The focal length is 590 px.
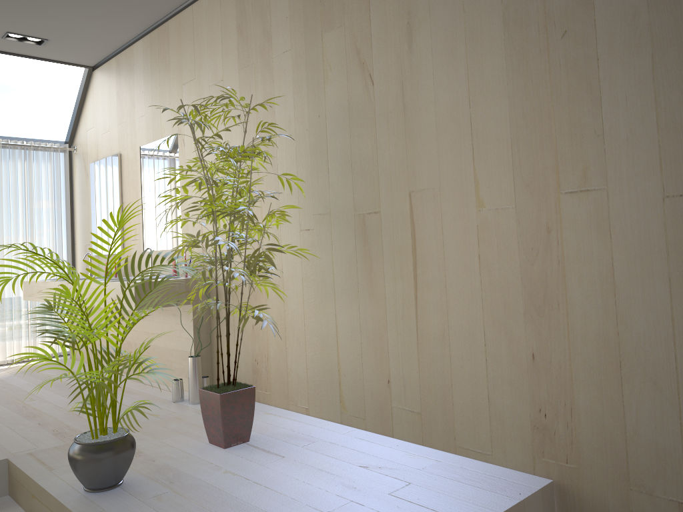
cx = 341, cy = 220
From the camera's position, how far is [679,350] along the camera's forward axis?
192 cm

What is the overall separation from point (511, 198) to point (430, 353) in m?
0.80

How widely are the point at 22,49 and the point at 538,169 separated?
4598 mm

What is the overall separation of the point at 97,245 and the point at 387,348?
1.40 metres

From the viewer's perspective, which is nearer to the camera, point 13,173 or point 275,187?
point 275,187

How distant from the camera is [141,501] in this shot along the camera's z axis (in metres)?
2.24

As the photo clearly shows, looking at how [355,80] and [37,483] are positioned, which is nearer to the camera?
[37,483]

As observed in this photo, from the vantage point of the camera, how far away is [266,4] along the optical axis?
3.57 m

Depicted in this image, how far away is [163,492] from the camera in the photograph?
2.32 m

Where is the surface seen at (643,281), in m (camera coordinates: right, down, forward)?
(1.02, 0.21, 2.00)

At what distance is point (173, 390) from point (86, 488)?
141cm

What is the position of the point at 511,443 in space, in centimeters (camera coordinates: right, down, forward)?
(68, 90, 237)

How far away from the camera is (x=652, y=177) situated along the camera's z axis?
198cm

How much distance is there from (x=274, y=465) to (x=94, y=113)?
4.20 metres

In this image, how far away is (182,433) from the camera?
3.09 m

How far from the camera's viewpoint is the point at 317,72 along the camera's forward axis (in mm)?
3227

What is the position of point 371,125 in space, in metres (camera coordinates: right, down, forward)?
(0.15, -0.47, 2.93)

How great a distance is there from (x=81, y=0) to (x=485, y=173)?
10.7 ft

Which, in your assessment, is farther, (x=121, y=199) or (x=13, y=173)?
(x=13, y=173)

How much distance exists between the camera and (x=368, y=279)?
2952mm

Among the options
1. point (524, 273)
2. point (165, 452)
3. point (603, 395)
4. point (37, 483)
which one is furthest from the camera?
point (165, 452)

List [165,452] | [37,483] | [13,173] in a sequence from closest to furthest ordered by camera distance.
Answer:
[37,483] < [165,452] < [13,173]

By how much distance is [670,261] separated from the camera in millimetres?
1942
